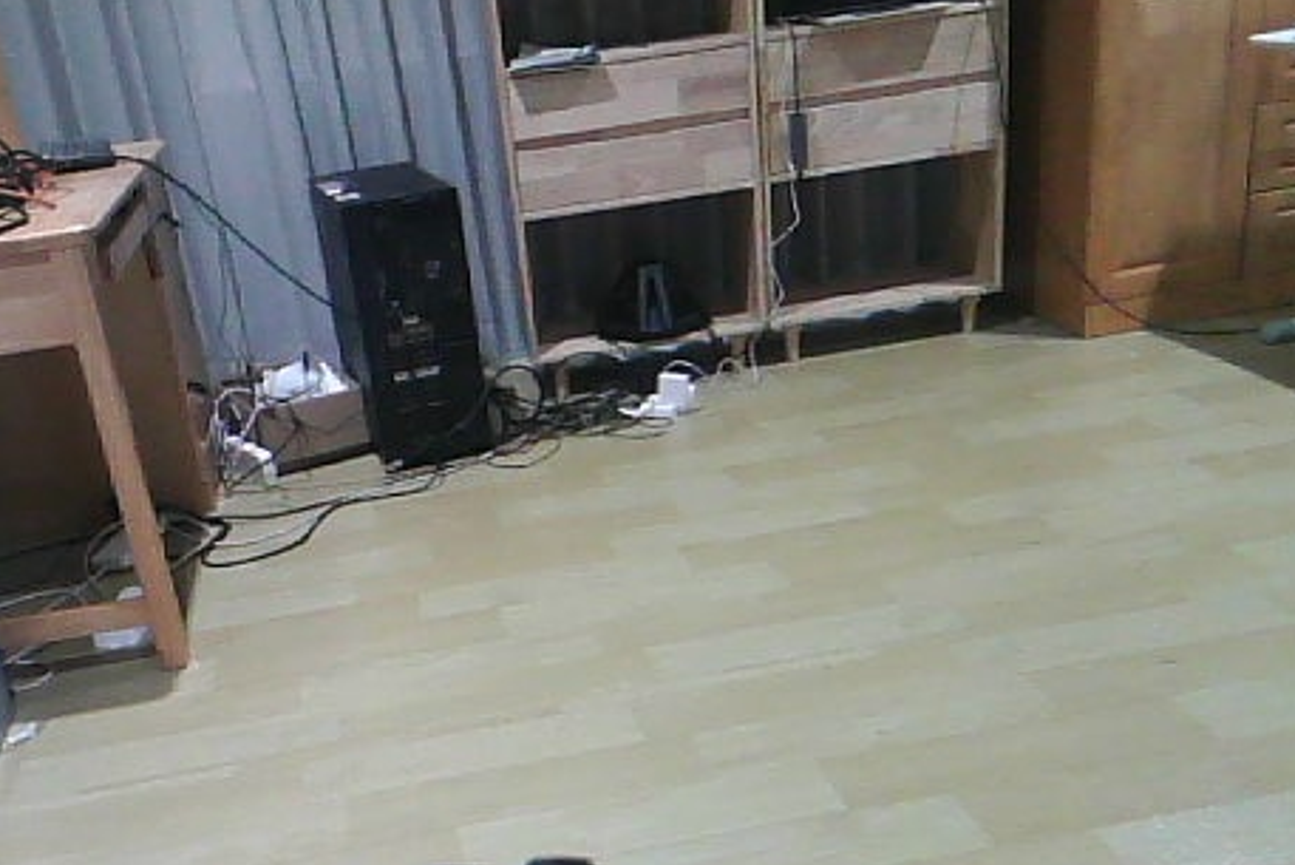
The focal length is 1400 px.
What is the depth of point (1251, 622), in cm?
201.9
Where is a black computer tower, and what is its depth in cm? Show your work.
Position in the image: (392, 236)
Endpoints: (379, 168), (433, 464)
Span in pixels = √((433 - 379)² + (464 - 168)²) = 301 px
Physical span ≈ 66.0 cm
Depth = focal length · physical span / span in pixels = 1400 · 66.0 / 301 = 307.0 cm
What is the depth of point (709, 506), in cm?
270.0
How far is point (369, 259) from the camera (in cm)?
290.9
